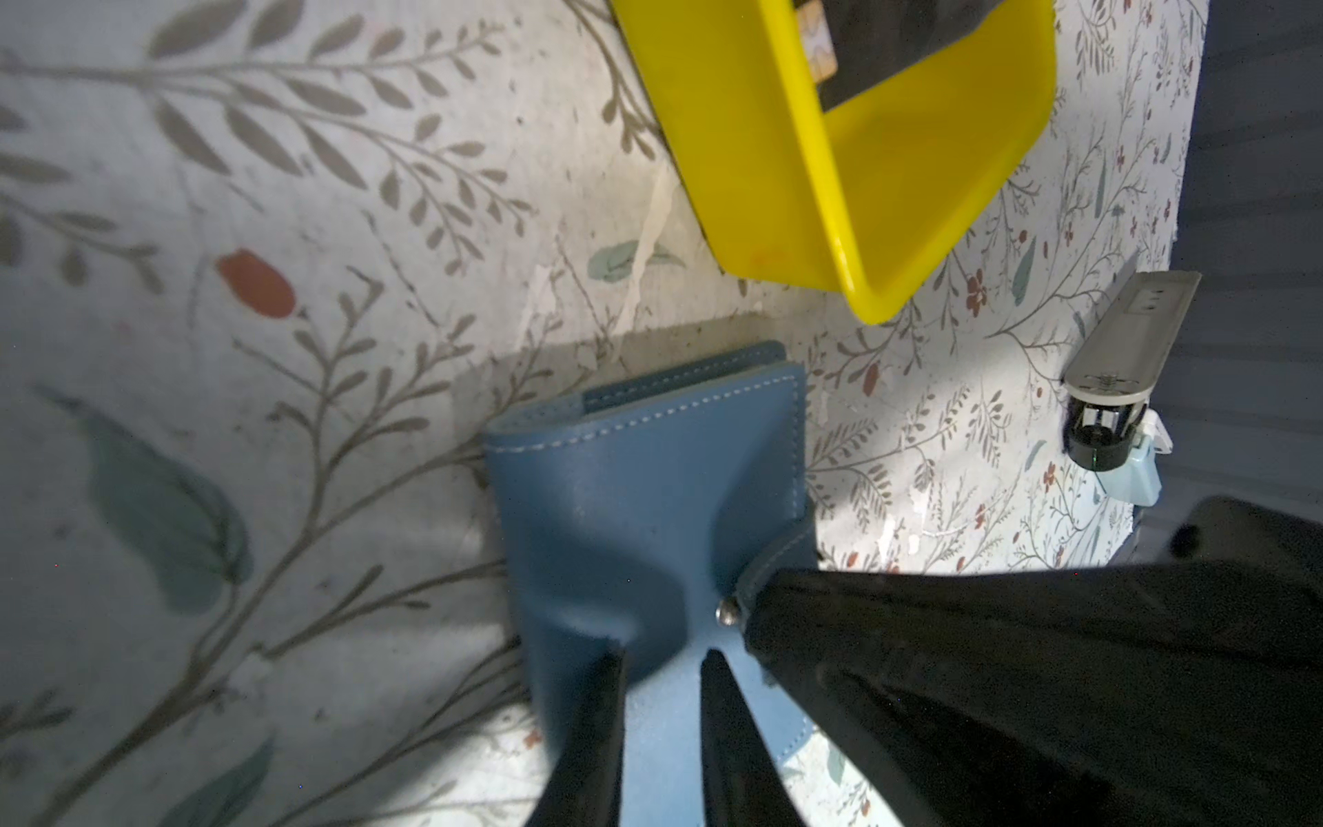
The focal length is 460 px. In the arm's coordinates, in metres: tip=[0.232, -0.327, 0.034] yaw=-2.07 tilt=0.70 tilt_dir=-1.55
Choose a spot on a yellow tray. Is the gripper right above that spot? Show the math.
Yellow tray: at (838, 199)
Going straight down, the gripper lands at: (659, 676)
Error right in the picture ≈ 0.015 m
Error up in the picture ≈ 0.083 m
Picture right, in the arm's axes = (cos(yaw), sin(yaw)) = (cos(-2.07), sin(-2.07)) = (-0.479, -0.878)
Picture up, in the arm's axes = (-sin(yaw), cos(yaw)) = (0.878, -0.479)
Move = error right × picture right + error up × picture up = 0.015 × (-0.479, -0.878) + 0.083 × (0.878, -0.479) = (0.066, -0.053) m
New position = tip + move = (0.232, -0.327) + (0.066, -0.053) = (0.298, -0.380) m
Length of the move = √(0.066² + (-0.053)²) = 0.085 m
Lined up (within 0.02 m)? 0.085 ≥ 0.02, so no
